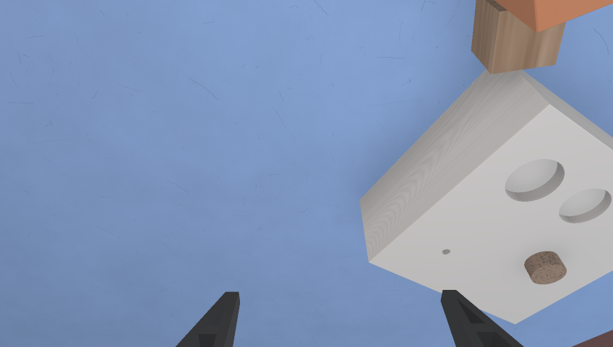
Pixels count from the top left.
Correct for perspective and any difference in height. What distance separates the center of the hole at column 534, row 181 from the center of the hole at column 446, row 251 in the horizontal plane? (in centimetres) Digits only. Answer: 7
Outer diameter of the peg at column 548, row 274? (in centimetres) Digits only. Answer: 2
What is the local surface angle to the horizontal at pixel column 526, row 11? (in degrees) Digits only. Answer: 90
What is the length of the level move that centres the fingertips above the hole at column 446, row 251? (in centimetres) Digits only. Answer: 11
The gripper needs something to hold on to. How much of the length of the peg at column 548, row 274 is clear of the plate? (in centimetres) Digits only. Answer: 1
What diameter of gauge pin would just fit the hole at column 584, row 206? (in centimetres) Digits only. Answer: 3
